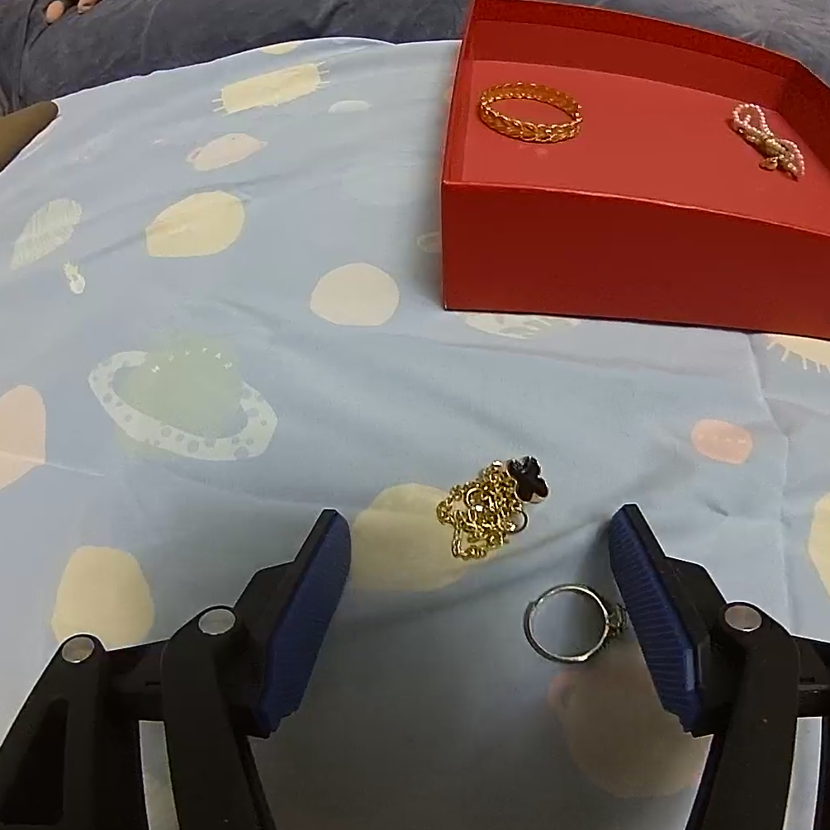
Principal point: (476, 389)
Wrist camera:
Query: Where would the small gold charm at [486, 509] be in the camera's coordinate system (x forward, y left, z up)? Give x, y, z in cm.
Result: (12.8, -0.1, -3.0)
